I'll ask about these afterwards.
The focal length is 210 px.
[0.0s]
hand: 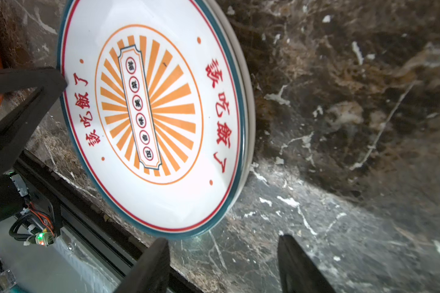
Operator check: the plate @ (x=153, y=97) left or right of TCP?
Left
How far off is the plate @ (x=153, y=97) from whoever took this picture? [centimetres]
14.7 centimeters
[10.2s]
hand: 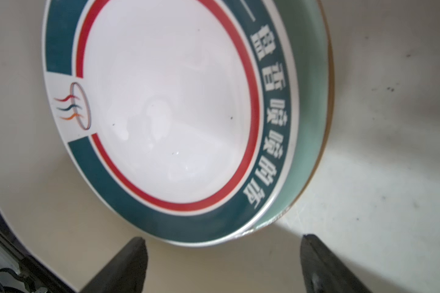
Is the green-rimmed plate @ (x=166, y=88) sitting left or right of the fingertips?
Left
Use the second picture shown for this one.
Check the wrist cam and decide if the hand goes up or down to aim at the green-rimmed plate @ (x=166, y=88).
Up
